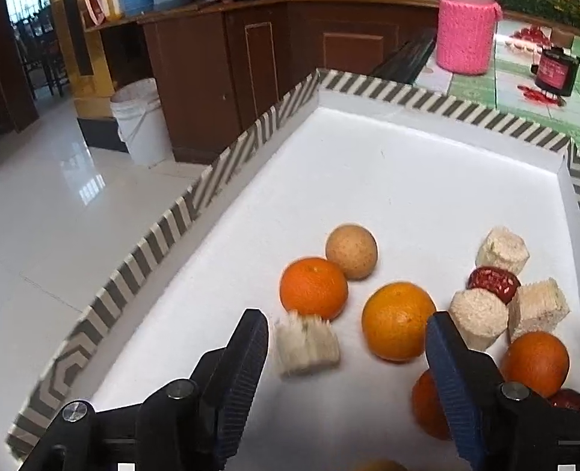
- how far away is the point at column 245, row 59 from the camera in this shot
A) 64.8 cm
B) 15.9 cm
C) 130.6 cm
D) 32.1 cm
- C
- I want the depth gap: how far behind the point at column 312, row 133 is the point at column 57, row 309?
A) 86.6 cm
B) 58.0 cm
- A
- Looking at this photo, what's the depth of the point at column 384, row 88?
A) 44.0 cm
B) 27.7 cm
- B
- Depth check: which is nearer the camera, the point at column 228, row 206 or the point at column 222, row 144?
A) the point at column 222, row 144
B) the point at column 228, row 206
- B
- What distance separates the point at column 47, row 330 from the camera?
A) 108.7 cm
B) 54.8 cm
- A
- Checking: how far is the point at column 384, row 88 from the point at column 57, row 309?
A) 239.6 cm
B) 41.7 cm
C) 133.7 cm
D) 74.7 cm
- C
- How far off is the point at column 47, row 330 from the point at column 312, row 133?
A) 28.3 cm
B) 59.9 cm
C) 127.1 cm
- C
